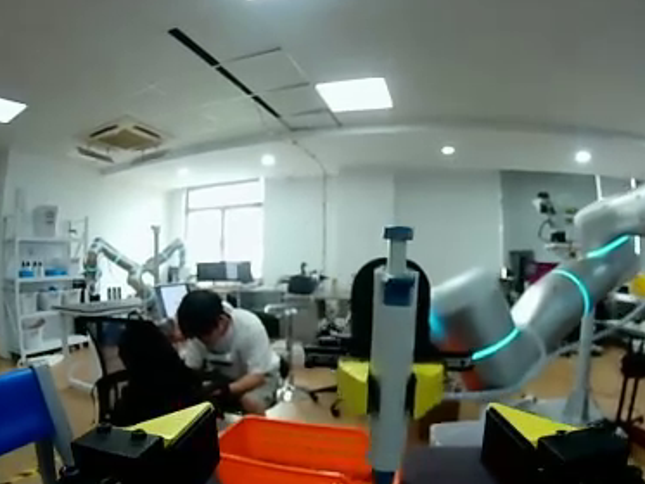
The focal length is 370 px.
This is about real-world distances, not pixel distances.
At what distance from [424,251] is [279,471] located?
4.895 meters

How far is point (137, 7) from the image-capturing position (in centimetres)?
165.4

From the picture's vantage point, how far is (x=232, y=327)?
1741mm

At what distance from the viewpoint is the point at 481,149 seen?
4.139 meters

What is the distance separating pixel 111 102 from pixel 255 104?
54.83 inches

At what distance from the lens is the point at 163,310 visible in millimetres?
2130

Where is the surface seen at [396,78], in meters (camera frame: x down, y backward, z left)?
(-1.370, -2.799, -0.592)

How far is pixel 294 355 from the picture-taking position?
384.8cm

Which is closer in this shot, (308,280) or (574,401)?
(574,401)

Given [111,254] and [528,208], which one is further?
[528,208]

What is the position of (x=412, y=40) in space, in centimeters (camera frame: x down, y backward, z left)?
(-141.3, -222.2, -59.1)

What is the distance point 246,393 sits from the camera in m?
1.614

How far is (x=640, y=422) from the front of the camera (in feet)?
5.337

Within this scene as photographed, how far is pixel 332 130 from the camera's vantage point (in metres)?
3.890

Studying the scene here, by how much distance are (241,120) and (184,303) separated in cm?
267.2

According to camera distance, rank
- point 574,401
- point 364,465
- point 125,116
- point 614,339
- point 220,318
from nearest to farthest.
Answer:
1. point 364,465
2. point 220,318
3. point 574,401
4. point 125,116
5. point 614,339

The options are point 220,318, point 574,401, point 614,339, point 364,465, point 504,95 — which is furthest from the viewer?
point 614,339

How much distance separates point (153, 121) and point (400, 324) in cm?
398.9

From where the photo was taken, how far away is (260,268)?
5.356 meters

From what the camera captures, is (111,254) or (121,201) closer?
(111,254)

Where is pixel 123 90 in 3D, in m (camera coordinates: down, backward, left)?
(-1.342, -2.663, 1.731)

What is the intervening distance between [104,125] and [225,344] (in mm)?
3025

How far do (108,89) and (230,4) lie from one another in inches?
58.43
